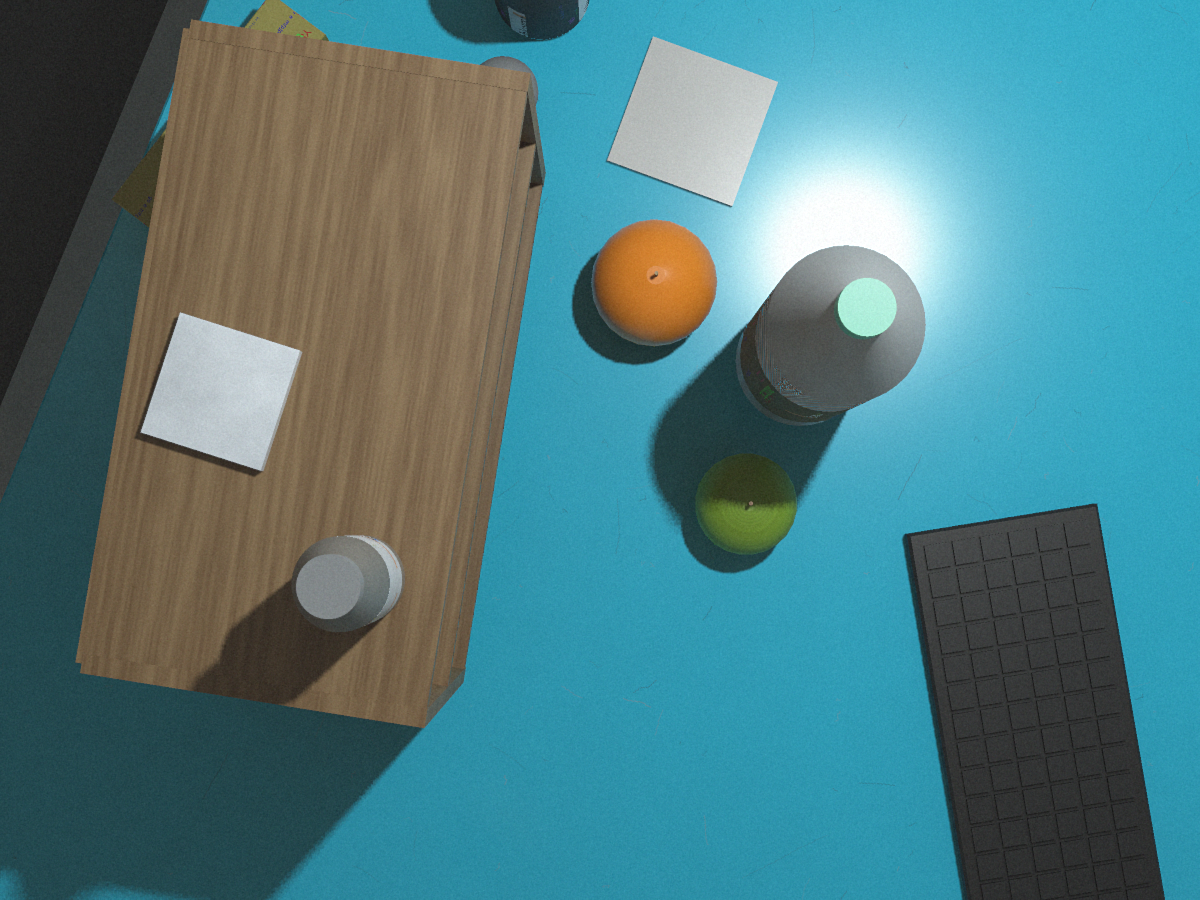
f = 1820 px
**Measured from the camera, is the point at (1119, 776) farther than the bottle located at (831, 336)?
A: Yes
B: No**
A

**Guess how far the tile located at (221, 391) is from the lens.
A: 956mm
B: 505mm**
A

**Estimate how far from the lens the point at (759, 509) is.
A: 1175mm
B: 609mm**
A

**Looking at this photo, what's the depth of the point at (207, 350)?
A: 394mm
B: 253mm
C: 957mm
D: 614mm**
C

